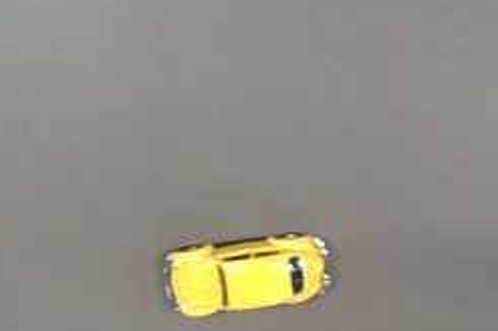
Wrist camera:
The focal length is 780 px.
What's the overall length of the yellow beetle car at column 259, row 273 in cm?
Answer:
10.8 cm
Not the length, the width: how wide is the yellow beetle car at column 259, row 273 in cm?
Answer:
4.5 cm
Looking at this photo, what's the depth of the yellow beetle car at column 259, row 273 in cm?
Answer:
51.1 cm
